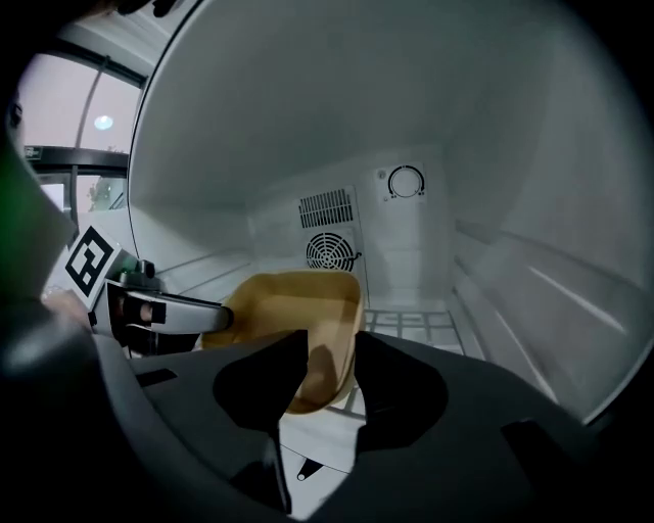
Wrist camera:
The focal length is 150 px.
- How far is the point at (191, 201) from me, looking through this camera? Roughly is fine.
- approx. 7 inches
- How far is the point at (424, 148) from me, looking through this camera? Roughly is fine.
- approx. 6 inches
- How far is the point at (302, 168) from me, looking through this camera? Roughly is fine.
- approx. 8 inches
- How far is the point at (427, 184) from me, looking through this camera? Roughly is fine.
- approx. 6 inches
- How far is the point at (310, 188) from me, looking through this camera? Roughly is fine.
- approx. 9 inches
